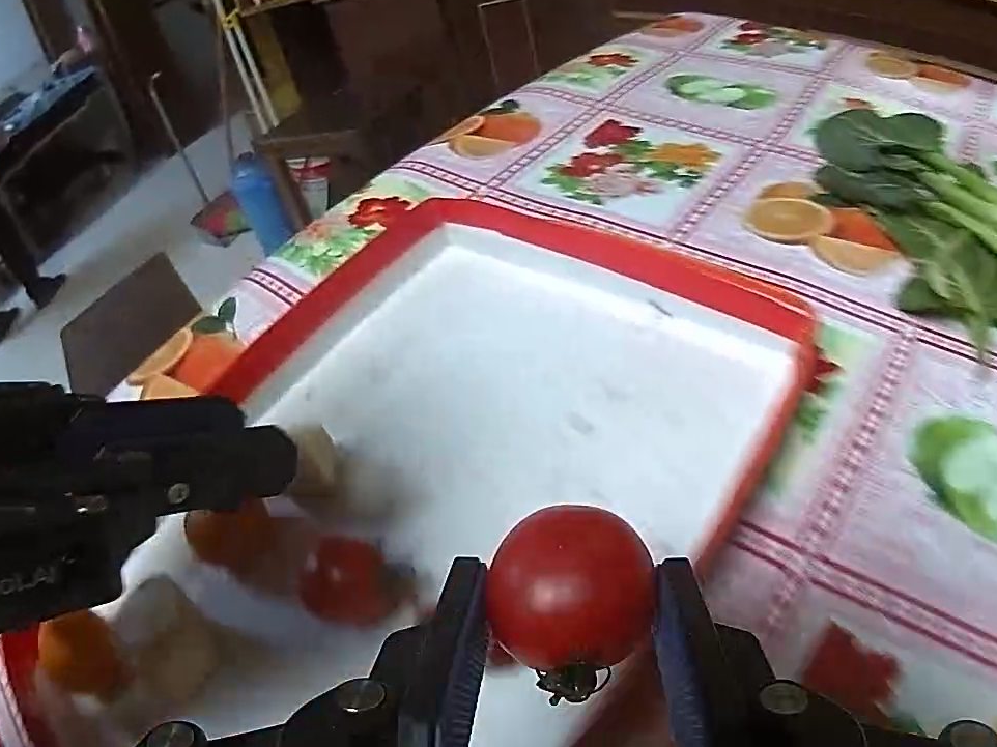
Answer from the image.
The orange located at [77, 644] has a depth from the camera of 16.9cm.
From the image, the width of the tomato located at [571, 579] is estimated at 3.2cm.
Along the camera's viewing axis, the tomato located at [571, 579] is 10.7cm out.
